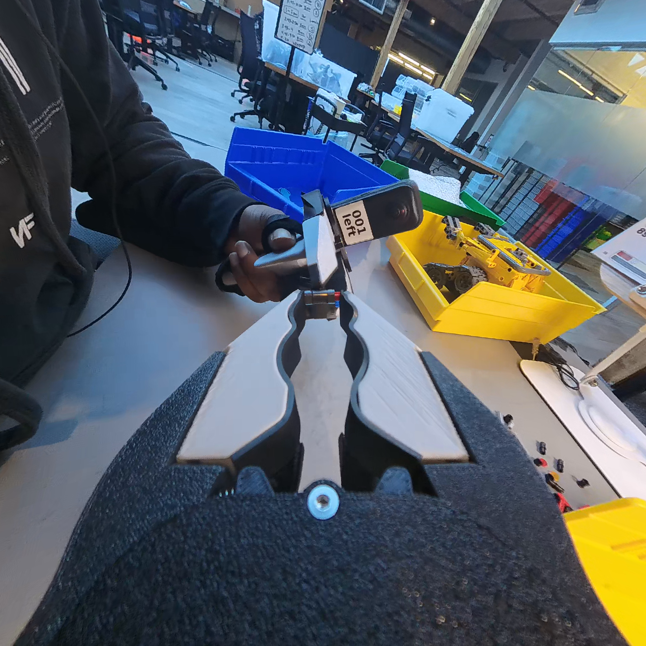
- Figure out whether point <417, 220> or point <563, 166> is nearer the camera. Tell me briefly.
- Pretty sure it's point <417, 220>.
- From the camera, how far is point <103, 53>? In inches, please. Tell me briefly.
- Point <103, 53> sits about 9.7 in away.
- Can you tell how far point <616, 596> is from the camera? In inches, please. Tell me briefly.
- It's about 8.7 in away.
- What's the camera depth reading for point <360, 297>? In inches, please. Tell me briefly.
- Roughly 16.2 in from the viewpoint.
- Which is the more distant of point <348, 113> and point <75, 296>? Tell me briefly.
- Point <348, 113> is the farther one.
